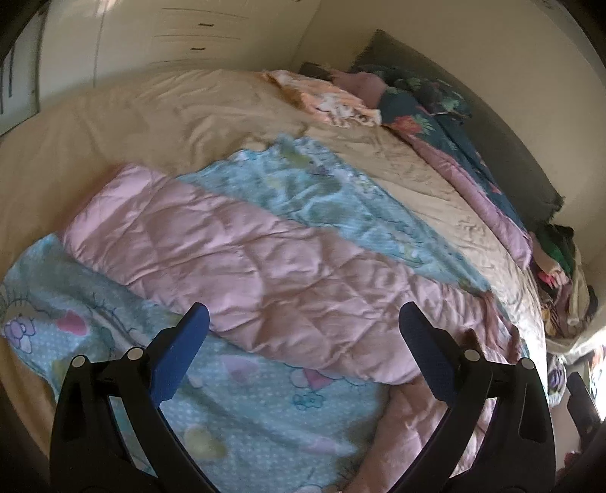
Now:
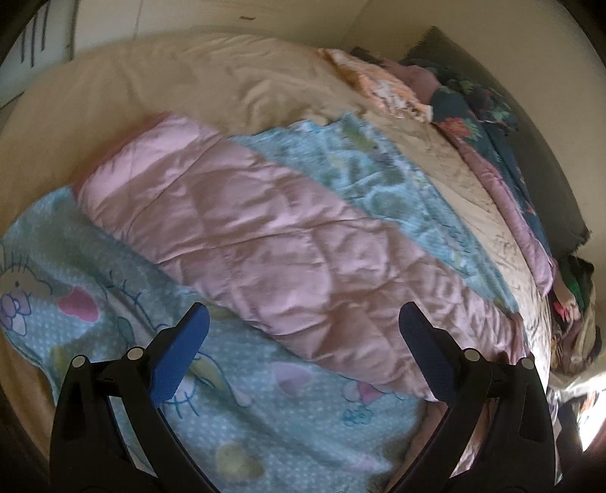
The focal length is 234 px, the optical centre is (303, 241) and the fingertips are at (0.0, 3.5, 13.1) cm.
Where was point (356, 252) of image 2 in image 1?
[286, 258]
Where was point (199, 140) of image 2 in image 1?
[150, 184]
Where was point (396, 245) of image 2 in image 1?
[329, 247]
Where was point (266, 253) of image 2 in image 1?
[204, 268]
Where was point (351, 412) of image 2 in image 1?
[301, 397]
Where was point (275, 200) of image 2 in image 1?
[211, 225]
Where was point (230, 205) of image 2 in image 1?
[176, 234]
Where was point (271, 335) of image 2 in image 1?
[216, 332]
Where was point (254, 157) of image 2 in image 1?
[195, 192]
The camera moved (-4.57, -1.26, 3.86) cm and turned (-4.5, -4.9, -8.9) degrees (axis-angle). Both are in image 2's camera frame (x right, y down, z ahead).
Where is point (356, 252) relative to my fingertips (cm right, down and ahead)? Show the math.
In image 1: (286, 258)
Lens distortion: small
Without the rotation = (286, 258) rotated by (4.5, 4.9, 8.9) degrees = (305, 238)
Shift in x = 305 − 356 = -51 px
Pixels from centre = 305 − 303 = 2 px
Depth = (focal length × move right − pixels from centre × move ahead) ÷ shift = (234 × (-4.57) − 2 × 3.86) ÷ (-51) = (-1069.38 − 7.72) ÷ (-51) = -1077.1 ÷ (-51) = 21.1 cm
Right of the camera = (x − centre x) × depth ÷ focal length = (356 − 303) × 21.1 ÷ 234 = 4.8 cm
Down from the camera = (y − centre y) × depth ÷ focal length = (252 − 241) × 21.1 ÷ 234 = 1.0 cm
From the fingertips = (right, down, depth) − fingertips = (4.8, 1.0, 21.1) − (0.0, 3.5, 13.1) = (4.8, -2.5, 8.0) cm
Between the fingers? no
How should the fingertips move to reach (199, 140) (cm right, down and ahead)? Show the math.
In image 1: (150, 184)
Lens distortion: too large to triangulate
Depth ≈ 20.4 cm
Right of the camera ≈ -10.5 cm
Down from the camera ≈ -10.2 cm
From the fingertips = (right, down, depth) − fingertips = (-10.5, -10.2, 20.4) − (0.0, 3.5, 13.1) = (-10.5, -13.7, 7.3) cm
Between the fingers? no
